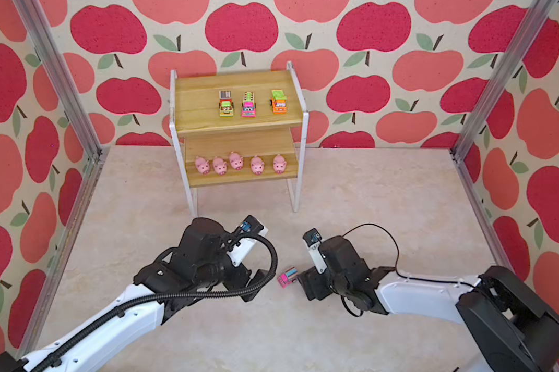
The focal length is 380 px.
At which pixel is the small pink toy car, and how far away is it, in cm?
(249, 110), 82.1 cm
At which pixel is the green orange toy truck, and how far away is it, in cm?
(278, 102), 83.1 cm
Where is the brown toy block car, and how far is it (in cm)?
(226, 105), 82.5 cm
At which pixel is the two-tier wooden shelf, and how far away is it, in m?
(228, 131), 0.816 m
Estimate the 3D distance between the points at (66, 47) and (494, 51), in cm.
112.7
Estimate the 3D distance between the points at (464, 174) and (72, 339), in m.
1.209
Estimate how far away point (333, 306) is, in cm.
91.0
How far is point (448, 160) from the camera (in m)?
1.234
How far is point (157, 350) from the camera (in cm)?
84.6
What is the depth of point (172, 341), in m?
0.855
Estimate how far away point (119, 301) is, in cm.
53.4
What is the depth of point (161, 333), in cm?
86.6
